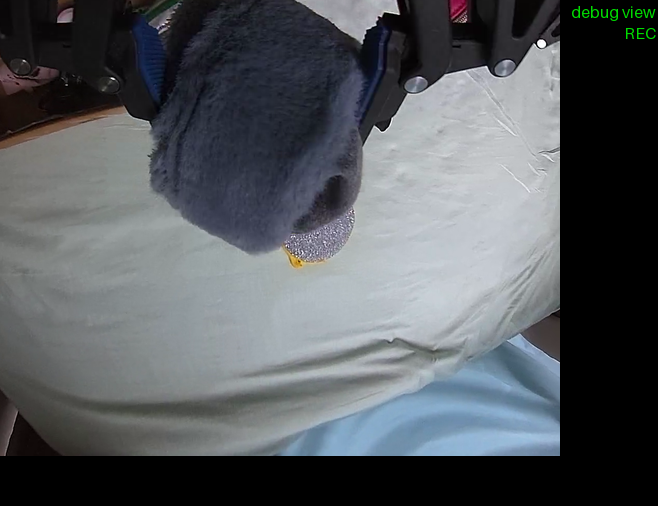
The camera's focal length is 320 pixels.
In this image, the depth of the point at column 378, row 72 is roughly 7 cm.
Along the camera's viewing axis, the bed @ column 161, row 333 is 40 cm out.
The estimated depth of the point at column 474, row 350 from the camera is 66 cm.
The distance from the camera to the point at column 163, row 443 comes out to 44 cm.
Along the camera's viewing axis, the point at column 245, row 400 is 47 cm out.
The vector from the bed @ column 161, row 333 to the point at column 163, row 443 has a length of 23 cm.
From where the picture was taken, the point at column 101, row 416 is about 41 cm away.
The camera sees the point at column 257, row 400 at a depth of 47 cm.
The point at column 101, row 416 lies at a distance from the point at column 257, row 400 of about 27 cm.
